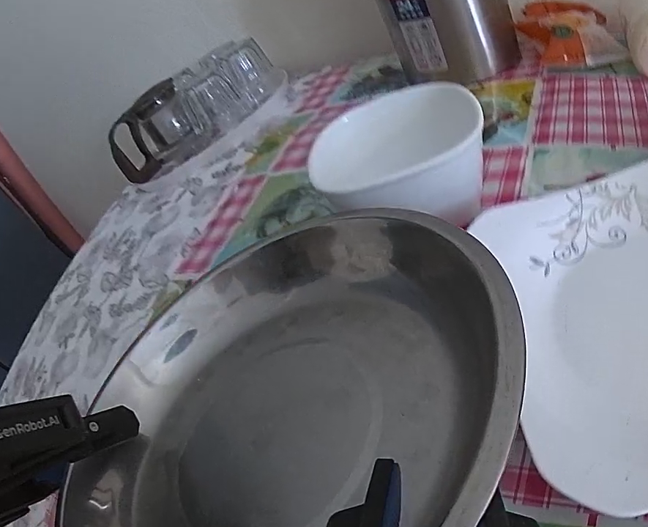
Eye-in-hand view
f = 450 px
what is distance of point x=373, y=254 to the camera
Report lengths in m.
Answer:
about 0.211 m
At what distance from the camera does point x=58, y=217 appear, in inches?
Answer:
about 55.9 in
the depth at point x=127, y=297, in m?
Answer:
about 0.434 m
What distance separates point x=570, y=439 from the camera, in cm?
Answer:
about 14.1 cm
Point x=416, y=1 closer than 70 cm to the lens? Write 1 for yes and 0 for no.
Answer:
1
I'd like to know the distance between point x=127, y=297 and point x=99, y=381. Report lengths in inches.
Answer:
about 3.8 in
